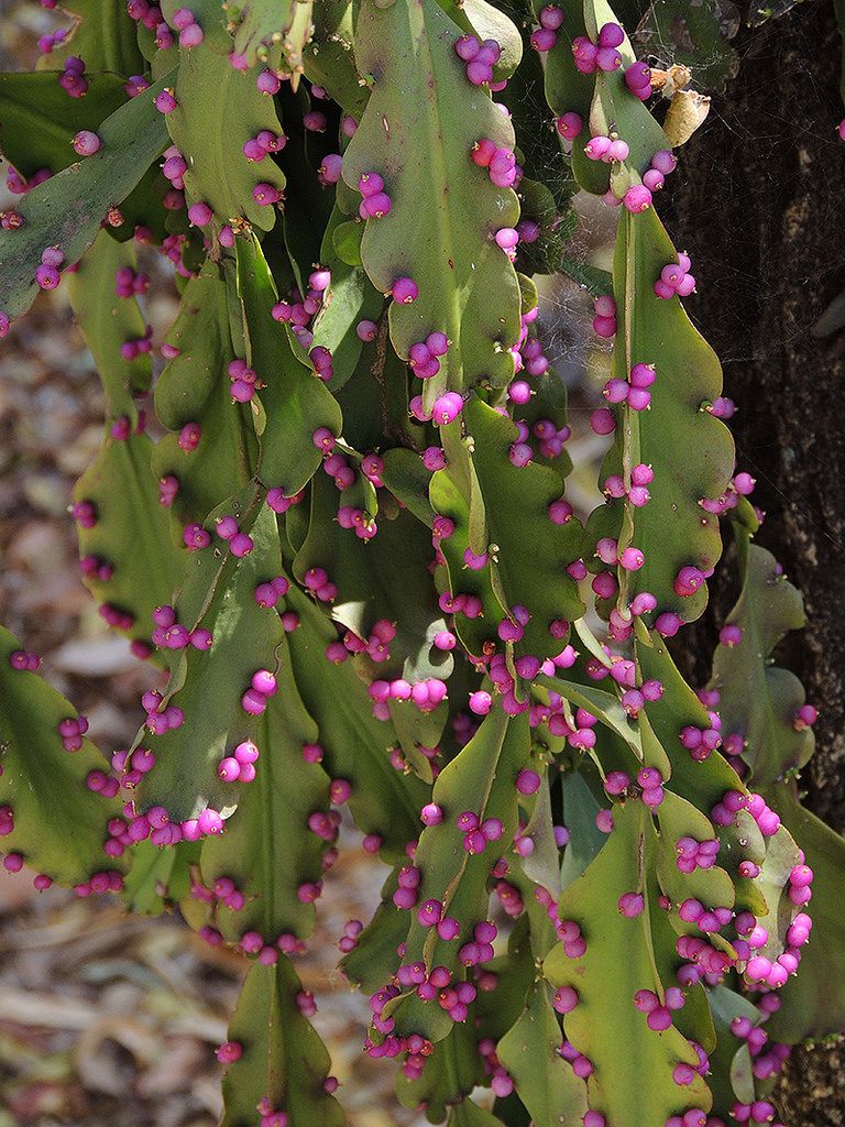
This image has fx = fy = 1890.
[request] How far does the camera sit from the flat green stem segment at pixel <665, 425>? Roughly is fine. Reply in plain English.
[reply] 55 centimeters or so.
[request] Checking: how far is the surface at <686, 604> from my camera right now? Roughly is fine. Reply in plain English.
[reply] About 55 centimeters.
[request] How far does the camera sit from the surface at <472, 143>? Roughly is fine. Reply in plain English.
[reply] Maybe 51 centimeters.
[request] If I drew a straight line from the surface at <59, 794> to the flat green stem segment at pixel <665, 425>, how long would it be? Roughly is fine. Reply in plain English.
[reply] Around 25 centimeters.
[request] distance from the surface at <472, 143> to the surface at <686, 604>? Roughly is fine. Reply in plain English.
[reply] Roughly 15 centimeters in a straight line.
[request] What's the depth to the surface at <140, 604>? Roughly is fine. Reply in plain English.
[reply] Its depth is about 70 centimeters.
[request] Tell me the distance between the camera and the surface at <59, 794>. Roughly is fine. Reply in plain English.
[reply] It's 65 centimeters away.
